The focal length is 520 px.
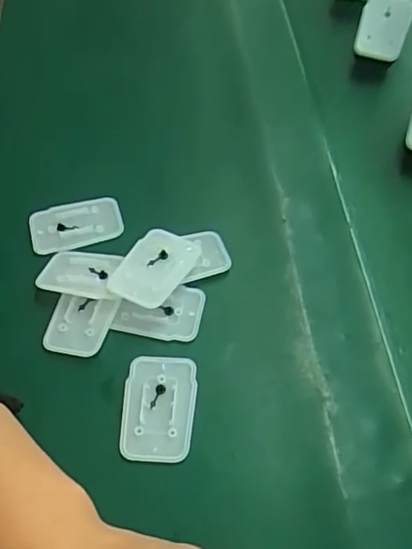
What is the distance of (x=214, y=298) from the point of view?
1.208 feet

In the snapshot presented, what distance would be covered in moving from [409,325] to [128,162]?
2.827ft

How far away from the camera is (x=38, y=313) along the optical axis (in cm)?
36.5

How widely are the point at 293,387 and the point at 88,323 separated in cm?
14.4

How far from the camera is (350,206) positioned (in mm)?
418

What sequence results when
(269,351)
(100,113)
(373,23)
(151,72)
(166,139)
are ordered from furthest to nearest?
(166,139), (100,113), (151,72), (373,23), (269,351)

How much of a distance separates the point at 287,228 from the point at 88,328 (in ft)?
0.537

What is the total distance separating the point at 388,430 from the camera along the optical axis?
30.8 centimetres

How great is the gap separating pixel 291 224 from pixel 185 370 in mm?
141

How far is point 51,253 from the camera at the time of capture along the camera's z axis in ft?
1.294

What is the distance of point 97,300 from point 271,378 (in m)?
0.129

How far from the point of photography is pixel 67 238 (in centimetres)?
40.0

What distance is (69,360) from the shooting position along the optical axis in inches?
13.58

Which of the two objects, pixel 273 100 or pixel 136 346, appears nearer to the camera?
pixel 136 346

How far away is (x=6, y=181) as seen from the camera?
115.9 centimetres

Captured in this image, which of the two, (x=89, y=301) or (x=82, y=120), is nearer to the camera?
(x=89, y=301)

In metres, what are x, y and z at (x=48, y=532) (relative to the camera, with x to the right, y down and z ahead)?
(-0.072, 0.117, 0.225)

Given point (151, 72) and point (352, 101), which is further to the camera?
point (151, 72)

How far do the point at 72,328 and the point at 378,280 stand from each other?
0.721ft

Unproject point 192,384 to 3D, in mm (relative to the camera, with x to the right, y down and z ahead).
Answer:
(-9, 71, 331)

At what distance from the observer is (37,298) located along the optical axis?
0.370 metres

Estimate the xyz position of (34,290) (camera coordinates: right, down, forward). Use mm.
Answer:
(-122, 12, 372)

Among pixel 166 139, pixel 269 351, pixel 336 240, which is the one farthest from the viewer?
pixel 166 139
